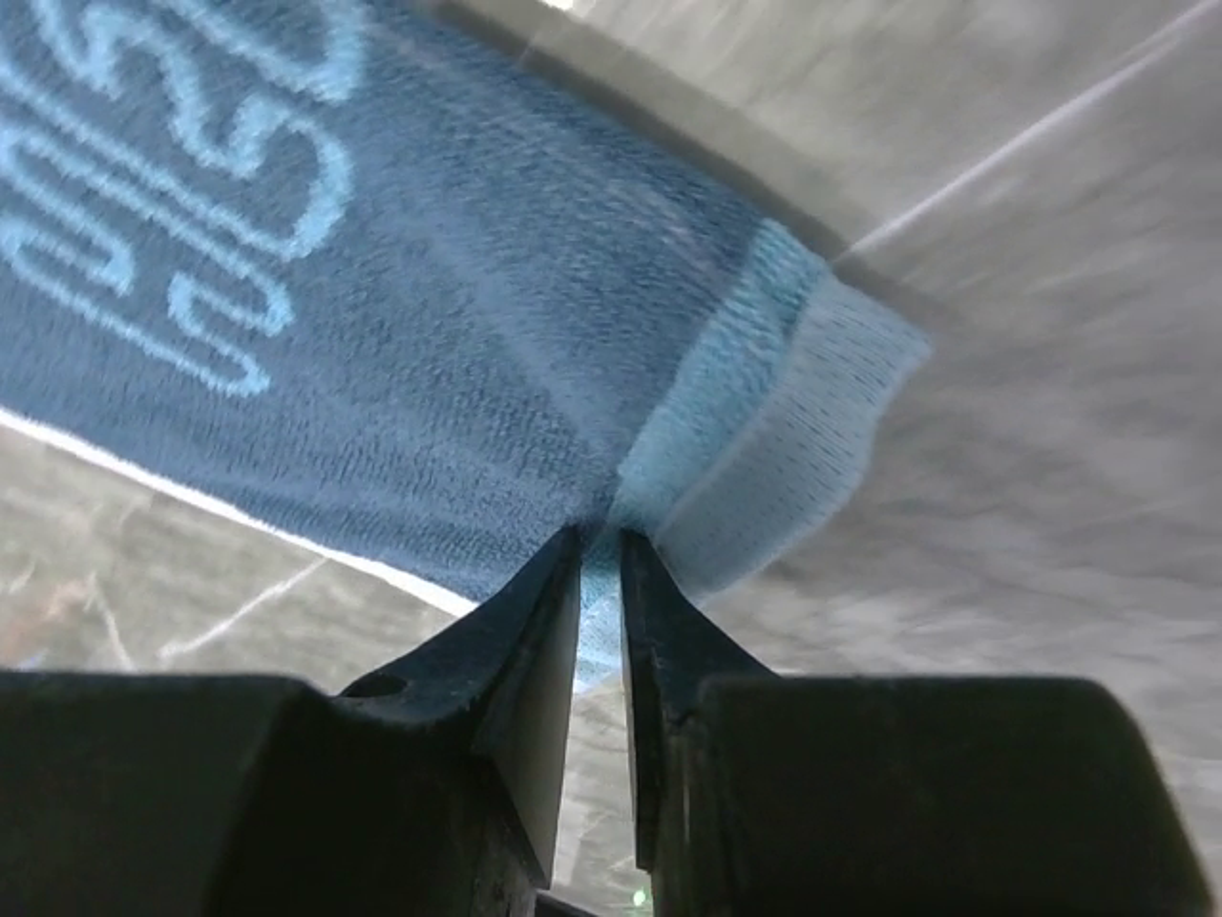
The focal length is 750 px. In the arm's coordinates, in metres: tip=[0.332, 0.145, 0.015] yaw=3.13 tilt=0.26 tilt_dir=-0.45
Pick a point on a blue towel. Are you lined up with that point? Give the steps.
Blue towel: at (333, 268)
Where the gripper would land: (600, 543)
Error right in the picture ≈ -0.044 m
Error up in the picture ≈ 0.054 m
Picture right, in the arm's axes = (cos(yaw), sin(yaw)) = (cos(3.13), sin(3.13)) = (-1.000, 0.012)
Picture up, in the arm's axes = (-sin(yaw), cos(yaw)) = (-0.012, -1.000)
Move = error right · picture right + error up · picture up = -0.044 · (-1.000, 0.012) + 0.054 · (-0.012, -1.000) = (0.043, -0.055) m
Target = tip + move = (0.332, 0.145) + (0.043, -0.055) = (0.375, 0.090) m
Distance to move = √(0.043² + (-0.055)²) = 0.070 m
Lined up (within 0.02 m)? 0.070 ≥ 0.02, so no
